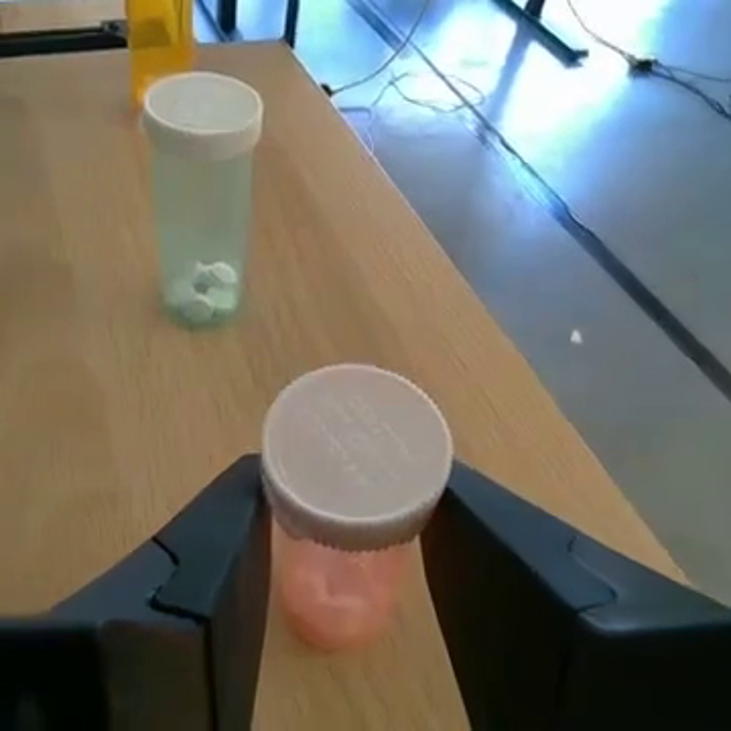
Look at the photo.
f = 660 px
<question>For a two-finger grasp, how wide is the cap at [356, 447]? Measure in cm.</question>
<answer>~2.4 centimeters.</answer>
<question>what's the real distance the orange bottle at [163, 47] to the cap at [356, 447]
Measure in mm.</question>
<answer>~194 millimeters.</answer>
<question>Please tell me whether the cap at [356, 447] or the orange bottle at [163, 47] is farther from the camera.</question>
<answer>The orange bottle.</answer>
